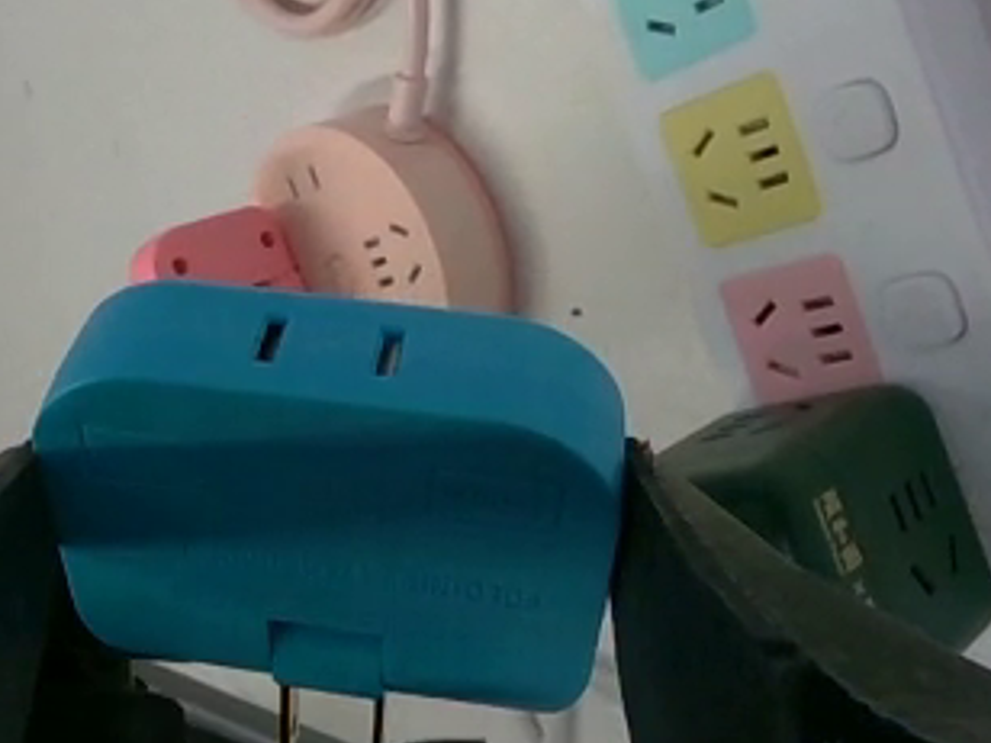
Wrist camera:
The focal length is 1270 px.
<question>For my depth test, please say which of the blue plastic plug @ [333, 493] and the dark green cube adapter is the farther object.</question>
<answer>The dark green cube adapter.</answer>
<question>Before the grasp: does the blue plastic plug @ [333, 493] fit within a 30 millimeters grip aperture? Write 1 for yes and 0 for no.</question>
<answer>0</answer>
